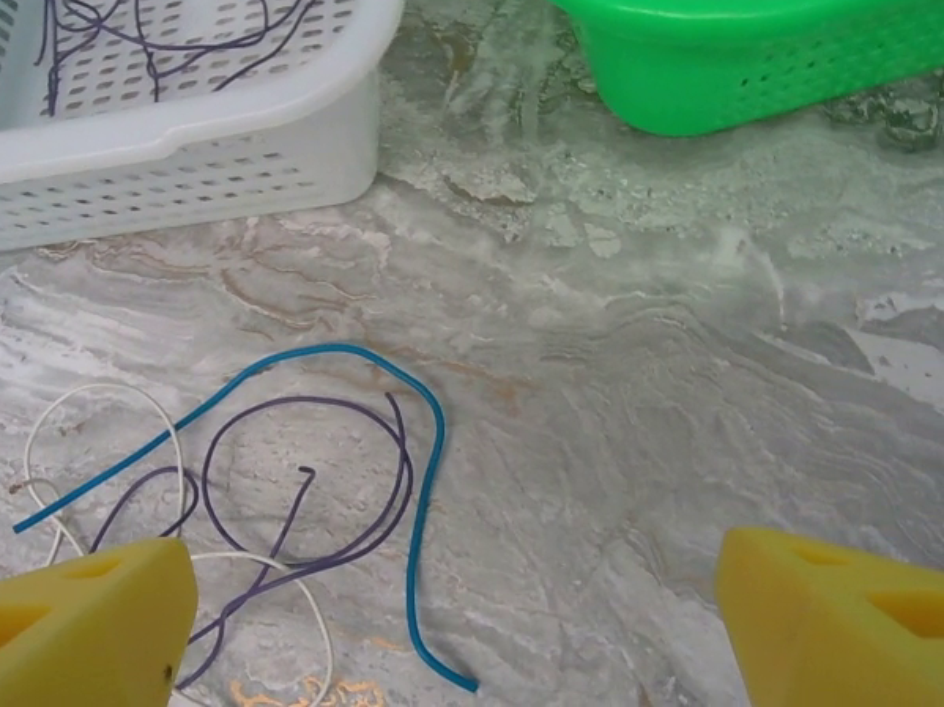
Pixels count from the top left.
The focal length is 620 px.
Input: Would shoving the green basket at (683, 37) rightward bring it closer to the middle of the picture?
Output: No.
Input: The white basket at (282, 140) lands on which side, left or right, if the image is flipped side-to-side?
Output: Right.
